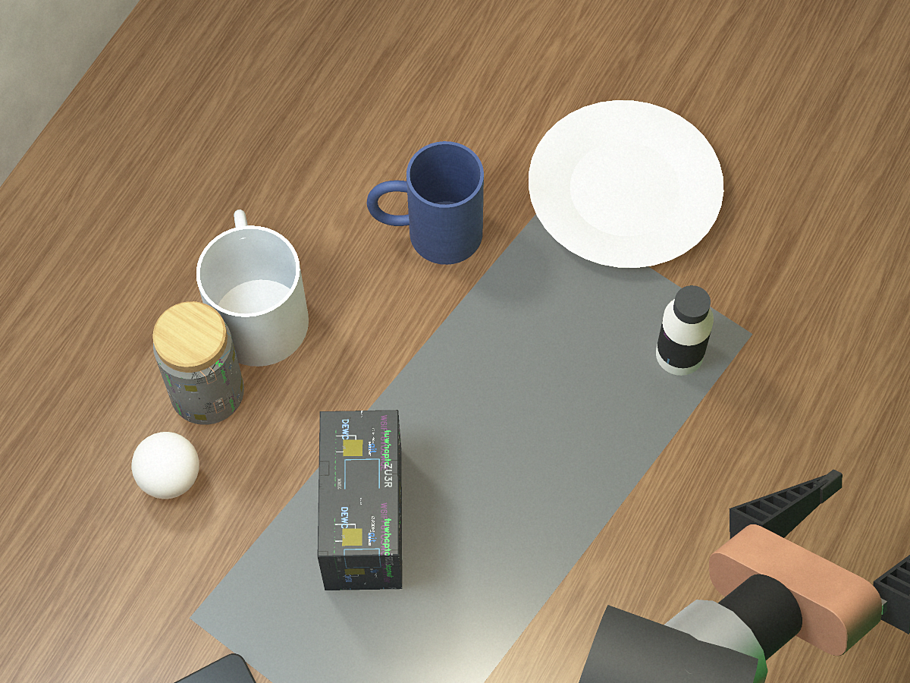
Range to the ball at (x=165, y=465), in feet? 4.9 ft
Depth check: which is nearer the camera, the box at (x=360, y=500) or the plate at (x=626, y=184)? the box
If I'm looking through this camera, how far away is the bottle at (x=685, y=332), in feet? 5.0 ft
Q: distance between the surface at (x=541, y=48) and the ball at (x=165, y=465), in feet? 1.8 ft
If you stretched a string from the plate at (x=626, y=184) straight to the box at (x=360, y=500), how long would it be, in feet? 1.4 ft
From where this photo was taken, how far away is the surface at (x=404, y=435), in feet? 5.1 ft
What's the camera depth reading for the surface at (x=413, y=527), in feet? 5.0 ft
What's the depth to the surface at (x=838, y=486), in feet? 4.6 ft
